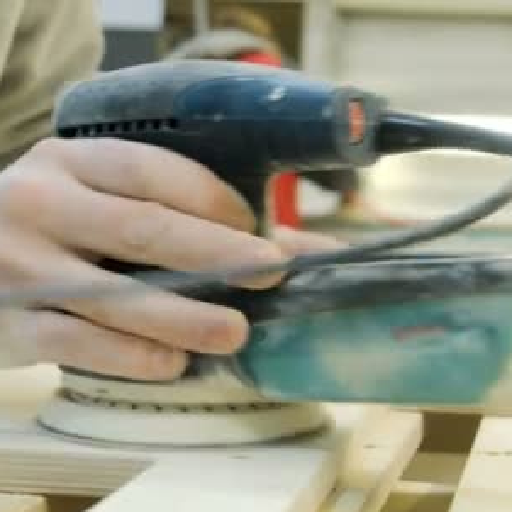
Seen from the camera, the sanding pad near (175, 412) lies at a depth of 74 centimeters.
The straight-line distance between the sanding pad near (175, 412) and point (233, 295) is 6 centimeters.
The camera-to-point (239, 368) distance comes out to 73 centimeters.
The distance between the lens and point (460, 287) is 69 centimeters.
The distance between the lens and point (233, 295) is 72 centimeters.
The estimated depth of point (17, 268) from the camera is 70 centimeters.
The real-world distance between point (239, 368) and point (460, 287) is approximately 10 centimeters.
